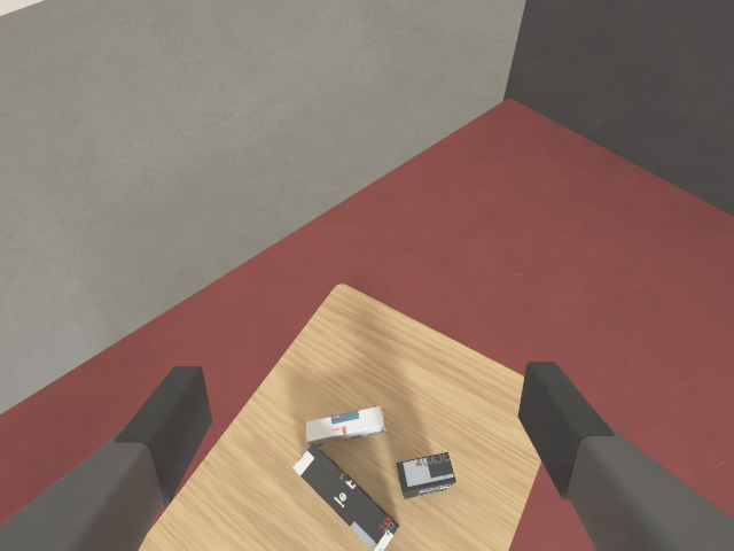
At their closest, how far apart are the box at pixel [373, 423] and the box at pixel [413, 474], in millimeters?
45
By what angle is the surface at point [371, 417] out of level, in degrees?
0
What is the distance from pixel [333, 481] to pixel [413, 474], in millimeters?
93
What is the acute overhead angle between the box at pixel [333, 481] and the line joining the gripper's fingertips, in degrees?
40
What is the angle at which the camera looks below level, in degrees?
57
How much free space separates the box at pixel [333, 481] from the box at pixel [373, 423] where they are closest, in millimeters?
6
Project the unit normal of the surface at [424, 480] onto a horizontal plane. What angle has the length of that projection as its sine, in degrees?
0
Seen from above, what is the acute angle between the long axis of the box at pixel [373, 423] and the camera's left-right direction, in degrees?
11
